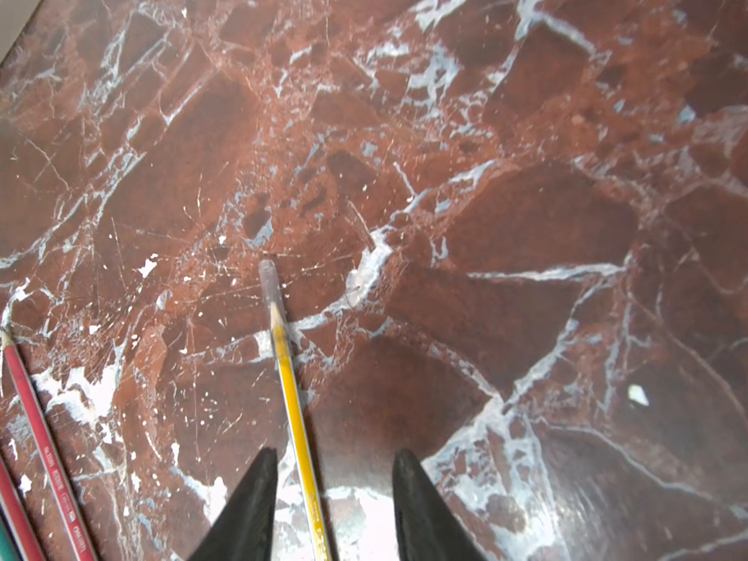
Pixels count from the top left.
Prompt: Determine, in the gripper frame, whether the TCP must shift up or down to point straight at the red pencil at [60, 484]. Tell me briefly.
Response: Go down.

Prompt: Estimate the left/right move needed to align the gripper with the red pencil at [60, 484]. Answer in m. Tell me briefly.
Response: I'd say 0.156m left.

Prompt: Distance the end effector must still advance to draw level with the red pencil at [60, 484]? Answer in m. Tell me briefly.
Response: That'd be 0.049m.

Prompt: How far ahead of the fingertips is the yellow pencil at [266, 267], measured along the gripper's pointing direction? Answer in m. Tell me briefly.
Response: 0.093m or so.

